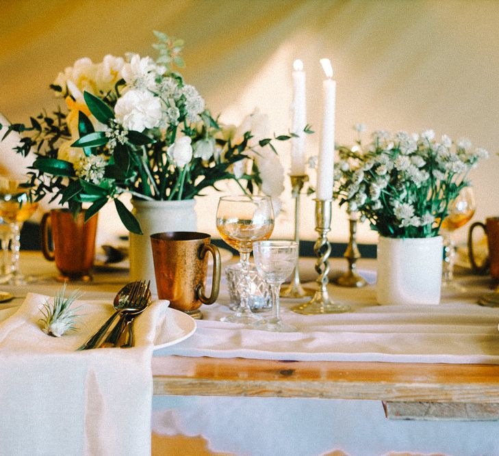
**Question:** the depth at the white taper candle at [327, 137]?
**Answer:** Somewhere near 118.7cm.

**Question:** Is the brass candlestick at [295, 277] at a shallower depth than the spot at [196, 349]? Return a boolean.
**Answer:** false

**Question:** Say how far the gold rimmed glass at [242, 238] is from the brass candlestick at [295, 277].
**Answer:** About 17.0cm apart.

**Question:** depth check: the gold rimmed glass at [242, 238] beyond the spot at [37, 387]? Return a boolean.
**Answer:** true

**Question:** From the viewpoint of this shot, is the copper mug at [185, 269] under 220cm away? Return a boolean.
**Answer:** true

